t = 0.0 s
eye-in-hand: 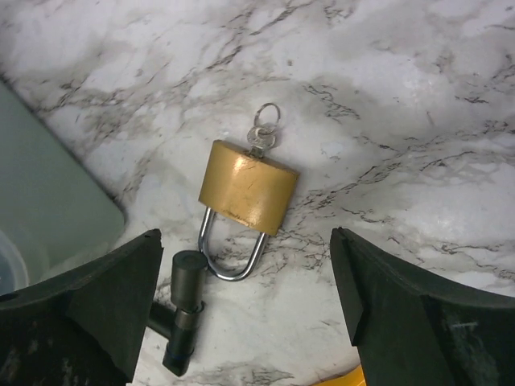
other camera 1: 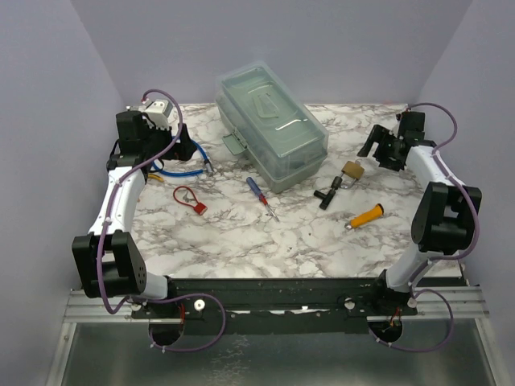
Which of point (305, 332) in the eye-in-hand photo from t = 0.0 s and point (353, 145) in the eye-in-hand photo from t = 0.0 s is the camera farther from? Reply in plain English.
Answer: Point (305, 332) in the eye-in-hand photo from t = 0.0 s is more distant.
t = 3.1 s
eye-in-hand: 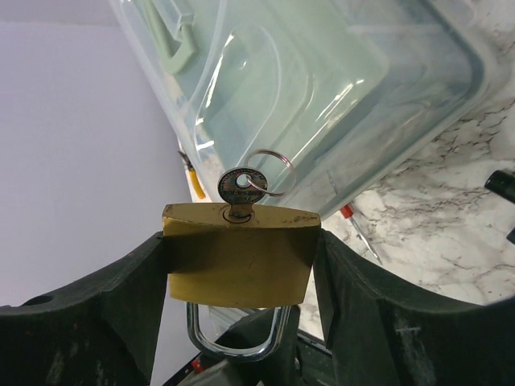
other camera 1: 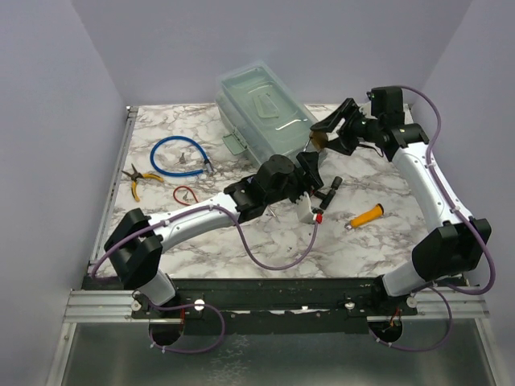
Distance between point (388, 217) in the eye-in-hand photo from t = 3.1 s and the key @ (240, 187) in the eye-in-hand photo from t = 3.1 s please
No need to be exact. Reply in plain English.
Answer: Best guess: 311 mm.
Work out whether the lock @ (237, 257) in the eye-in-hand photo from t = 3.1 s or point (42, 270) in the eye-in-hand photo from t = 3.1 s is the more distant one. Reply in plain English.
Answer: Point (42, 270) in the eye-in-hand photo from t = 3.1 s is deeper.
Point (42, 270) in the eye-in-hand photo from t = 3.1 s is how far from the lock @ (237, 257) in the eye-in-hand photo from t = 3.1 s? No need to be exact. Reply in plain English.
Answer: The distance is about 743 mm.
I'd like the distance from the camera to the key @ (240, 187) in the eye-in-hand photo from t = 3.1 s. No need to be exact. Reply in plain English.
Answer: The depth is 132 mm.
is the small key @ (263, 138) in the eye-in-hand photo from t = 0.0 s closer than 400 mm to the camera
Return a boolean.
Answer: True
